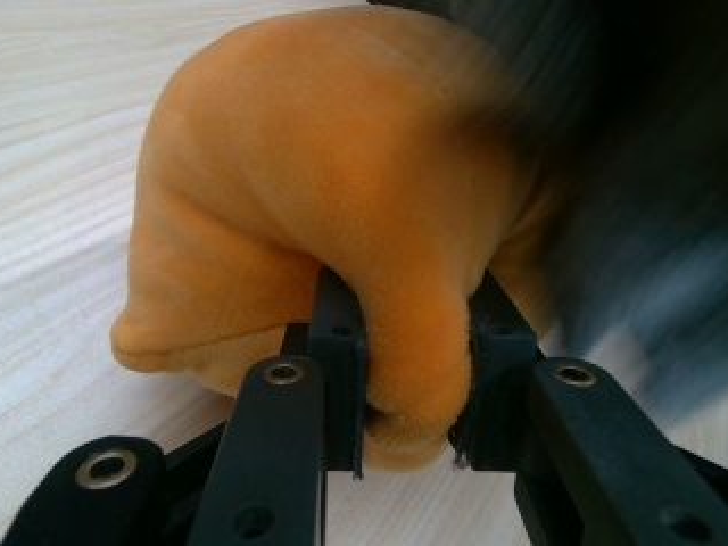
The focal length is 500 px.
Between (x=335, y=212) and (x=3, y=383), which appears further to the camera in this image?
(x=3, y=383)

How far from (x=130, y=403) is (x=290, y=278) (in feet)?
0.331

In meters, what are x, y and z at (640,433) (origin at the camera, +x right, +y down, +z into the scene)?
(0.033, 0.019, 0.060)

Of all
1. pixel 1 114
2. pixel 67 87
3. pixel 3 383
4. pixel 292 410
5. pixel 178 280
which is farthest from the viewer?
pixel 67 87

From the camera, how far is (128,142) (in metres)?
0.237

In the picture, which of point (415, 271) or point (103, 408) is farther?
point (103, 408)

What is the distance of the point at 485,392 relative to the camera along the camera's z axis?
0.079 meters

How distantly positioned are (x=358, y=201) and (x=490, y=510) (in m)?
0.158

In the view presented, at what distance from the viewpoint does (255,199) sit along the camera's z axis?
83 mm

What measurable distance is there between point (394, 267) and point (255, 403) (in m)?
0.029

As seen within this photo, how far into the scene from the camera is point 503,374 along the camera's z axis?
7.8 centimetres

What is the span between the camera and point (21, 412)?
0.150 metres

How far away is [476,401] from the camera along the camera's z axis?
0.080 m

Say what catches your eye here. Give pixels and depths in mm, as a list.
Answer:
- wooden table (1, 171): 200 mm
- orange plush toy (331, 194): 75 mm

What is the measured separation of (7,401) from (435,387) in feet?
0.469

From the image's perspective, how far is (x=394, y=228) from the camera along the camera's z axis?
0.247 feet

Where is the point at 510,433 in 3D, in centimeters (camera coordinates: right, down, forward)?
(2.4, 2.6, 8.0)

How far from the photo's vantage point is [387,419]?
0.274 ft
